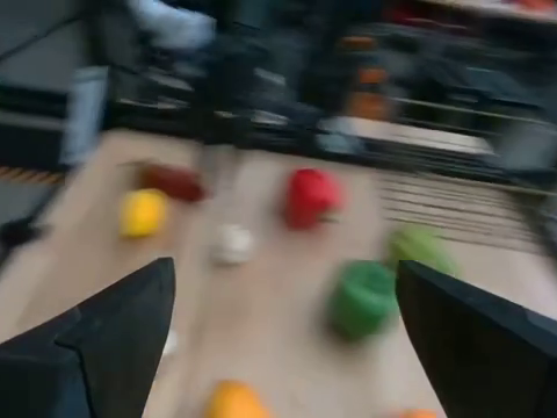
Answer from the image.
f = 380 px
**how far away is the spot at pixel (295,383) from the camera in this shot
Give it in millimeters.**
approx. 370 millimetres

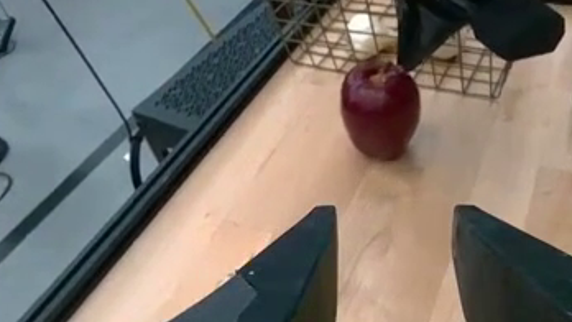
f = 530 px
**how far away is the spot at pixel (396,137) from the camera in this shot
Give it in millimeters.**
approx. 460 millimetres

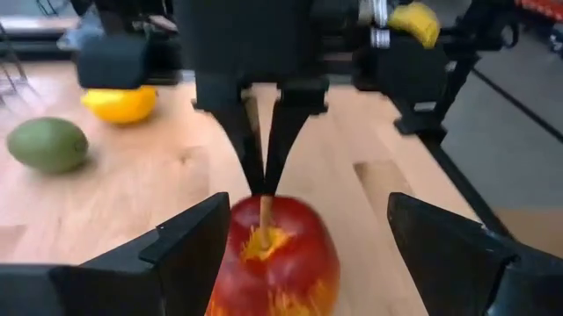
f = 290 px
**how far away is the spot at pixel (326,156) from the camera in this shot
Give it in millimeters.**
approx. 292 millimetres

